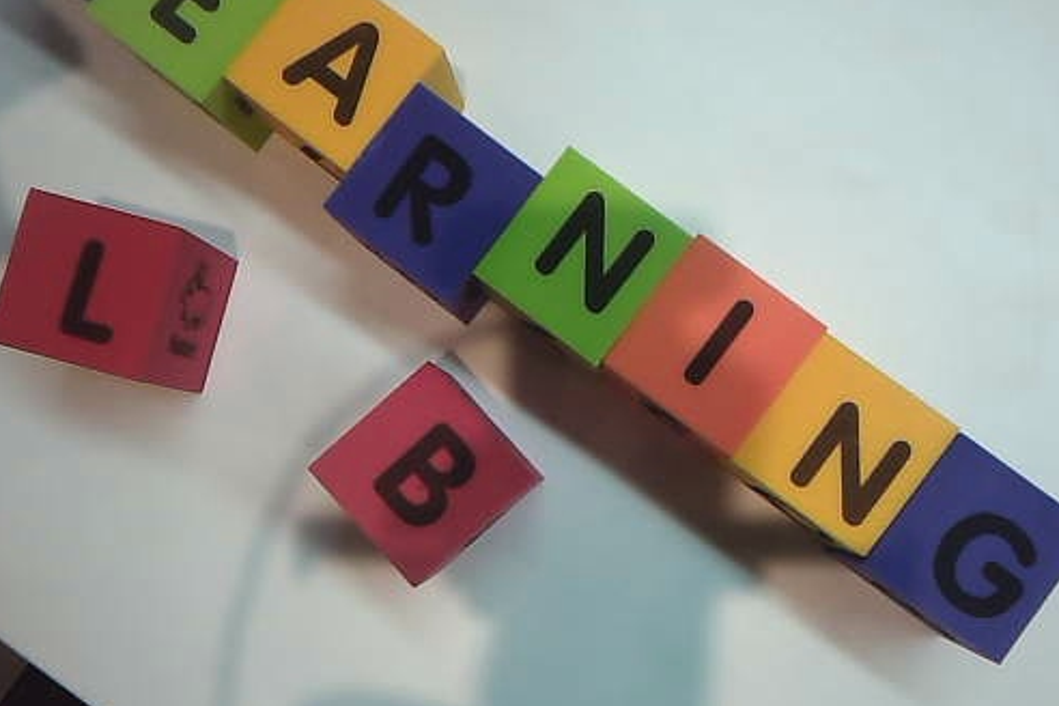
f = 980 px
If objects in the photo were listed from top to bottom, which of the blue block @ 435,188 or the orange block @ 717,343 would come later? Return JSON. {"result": "the orange block"}
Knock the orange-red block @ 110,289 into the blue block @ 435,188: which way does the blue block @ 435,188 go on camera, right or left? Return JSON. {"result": "right"}
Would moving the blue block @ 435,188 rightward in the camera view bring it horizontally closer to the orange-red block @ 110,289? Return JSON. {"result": "no"}
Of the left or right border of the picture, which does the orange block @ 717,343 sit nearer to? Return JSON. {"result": "right"}
